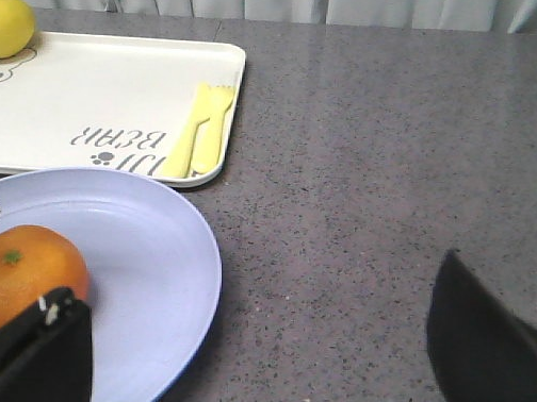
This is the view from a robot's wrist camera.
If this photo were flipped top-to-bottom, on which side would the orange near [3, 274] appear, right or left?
left
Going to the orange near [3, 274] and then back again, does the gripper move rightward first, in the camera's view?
no
